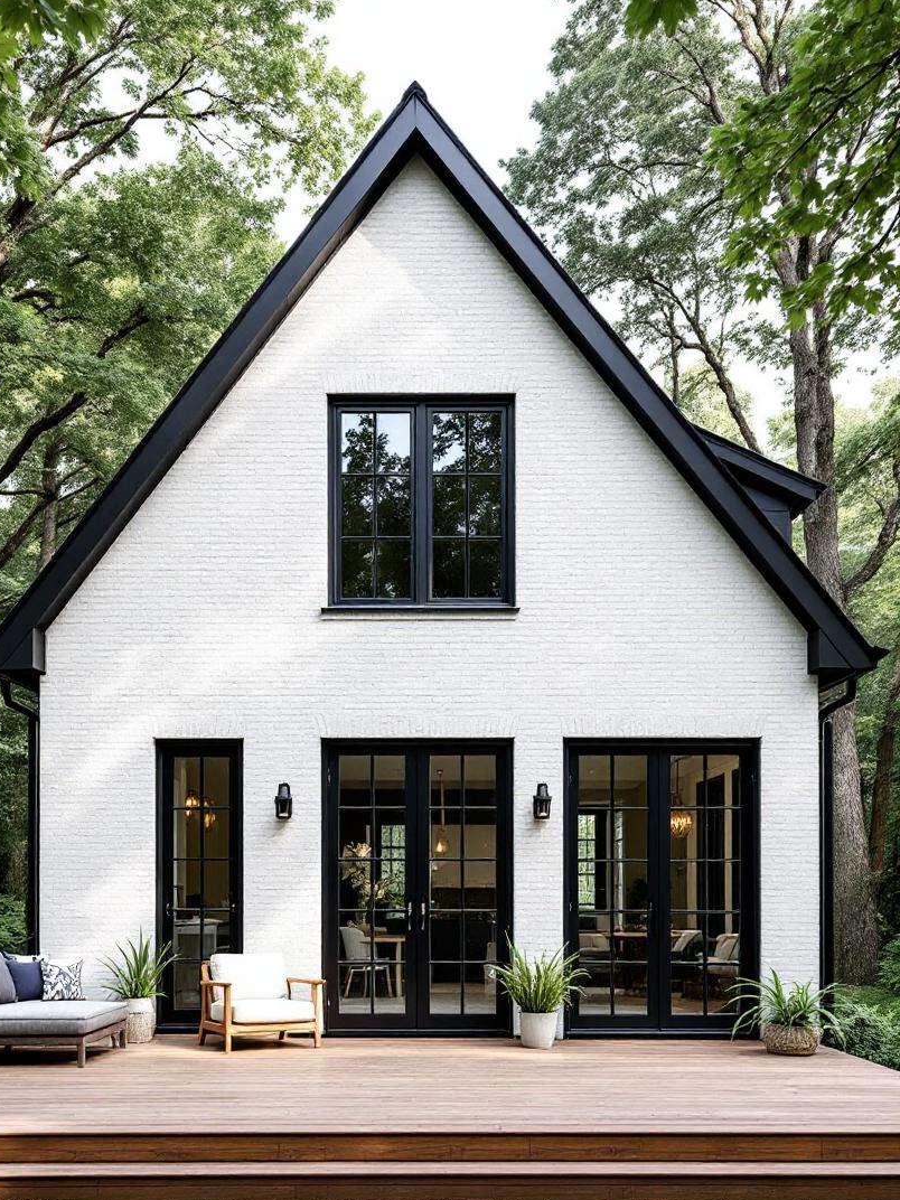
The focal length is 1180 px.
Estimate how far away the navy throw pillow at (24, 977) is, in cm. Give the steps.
Edges: (23, 957), (23, 1001)
Physical span ≈ 33.2 cm
Apparent span = 1001 − 957 = 44 px
Distance = focal length × physical span ÷ apparent span = 1180 × 33.2 ÷ 44 = 890.4 cm
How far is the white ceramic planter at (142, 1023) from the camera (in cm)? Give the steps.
Edges: (140, 998), (140, 1044)
Physical span ≈ 36.0 cm
Apparent span = 1044 − 998 = 46 px
Distance = focal length × physical span ÷ apparent span = 1180 × 36.0 ÷ 46 = 923.5 cm
